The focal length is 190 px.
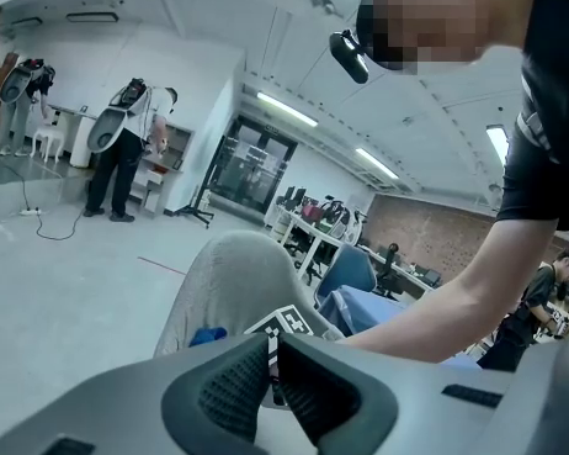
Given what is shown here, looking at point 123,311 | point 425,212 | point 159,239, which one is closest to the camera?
point 123,311

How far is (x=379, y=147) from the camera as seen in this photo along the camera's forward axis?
12.729 feet

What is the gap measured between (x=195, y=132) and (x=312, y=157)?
3150 mm

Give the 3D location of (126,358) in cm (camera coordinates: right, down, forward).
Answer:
(-74.5, 60.9, 58.3)

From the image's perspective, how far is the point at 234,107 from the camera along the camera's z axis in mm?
3771

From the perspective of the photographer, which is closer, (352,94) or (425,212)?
(352,94)

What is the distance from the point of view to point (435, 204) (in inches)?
157.82

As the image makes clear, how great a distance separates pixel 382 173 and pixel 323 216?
134.24 inches

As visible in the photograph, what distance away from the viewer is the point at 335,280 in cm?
121.2

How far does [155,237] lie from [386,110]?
3755 mm

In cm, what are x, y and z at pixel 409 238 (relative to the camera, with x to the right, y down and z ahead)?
(318.6, 24.1, 429.8)

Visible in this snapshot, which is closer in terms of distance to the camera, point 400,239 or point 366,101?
point 366,101

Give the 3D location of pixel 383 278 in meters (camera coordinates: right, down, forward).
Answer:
(2.045, 1.009, 3.516)

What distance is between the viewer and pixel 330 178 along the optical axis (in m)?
4.975

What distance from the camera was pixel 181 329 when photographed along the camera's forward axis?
0.226 meters

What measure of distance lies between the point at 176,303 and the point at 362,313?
0.696 m

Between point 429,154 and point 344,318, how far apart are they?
12.691 feet

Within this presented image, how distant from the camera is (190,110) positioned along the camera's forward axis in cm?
237.6

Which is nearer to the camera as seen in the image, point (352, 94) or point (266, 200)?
point (352, 94)

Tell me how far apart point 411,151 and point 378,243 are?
264.4 centimetres

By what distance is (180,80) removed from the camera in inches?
87.45

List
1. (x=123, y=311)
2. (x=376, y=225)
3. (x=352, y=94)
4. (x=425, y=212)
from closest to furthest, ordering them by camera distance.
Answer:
(x=123, y=311), (x=352, y=94), (x=425, y=212), (x=376, y=225)

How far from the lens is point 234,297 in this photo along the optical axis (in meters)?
0.369
